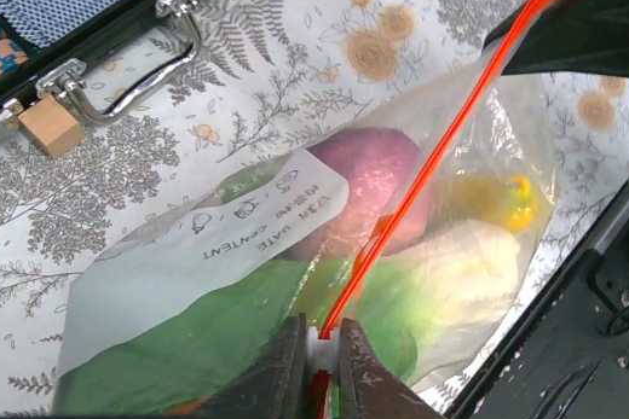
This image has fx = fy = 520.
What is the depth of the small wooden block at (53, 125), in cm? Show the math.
True size ≈ 2.9 cm
Edge pixels: (34, 142), (69, 111)
Size in the image = √((69 − 34)² + (142 − 111)²) = 47 px
Depth = focal length × true size / size in the image = 520 × 2.9 / 47 = 32.1 cm
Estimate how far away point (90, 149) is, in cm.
34.9
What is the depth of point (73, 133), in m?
0.332
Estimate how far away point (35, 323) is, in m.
0.320
